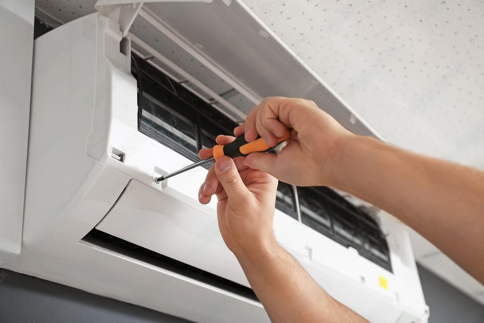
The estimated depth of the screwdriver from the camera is 89 centimeters.
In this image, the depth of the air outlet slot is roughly 102 centimeters.
